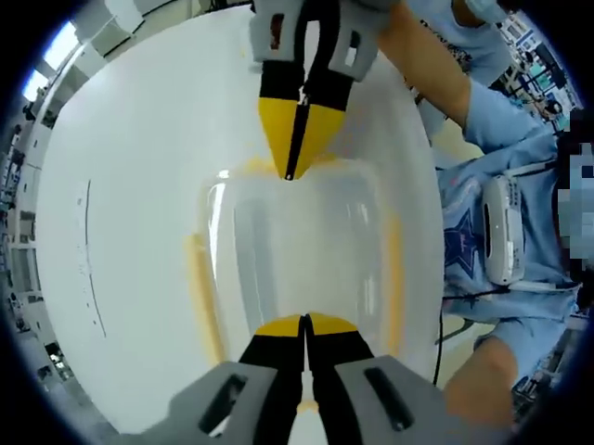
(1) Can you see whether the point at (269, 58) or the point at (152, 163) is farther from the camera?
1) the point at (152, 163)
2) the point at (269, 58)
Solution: 1
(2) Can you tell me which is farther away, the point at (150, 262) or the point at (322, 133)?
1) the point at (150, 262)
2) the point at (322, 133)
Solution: 1
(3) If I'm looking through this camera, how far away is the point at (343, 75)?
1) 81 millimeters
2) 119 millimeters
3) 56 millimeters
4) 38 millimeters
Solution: 1
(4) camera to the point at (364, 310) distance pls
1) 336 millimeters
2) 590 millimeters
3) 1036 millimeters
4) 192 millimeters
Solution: 4
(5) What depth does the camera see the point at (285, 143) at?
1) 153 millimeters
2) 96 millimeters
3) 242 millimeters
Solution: 2
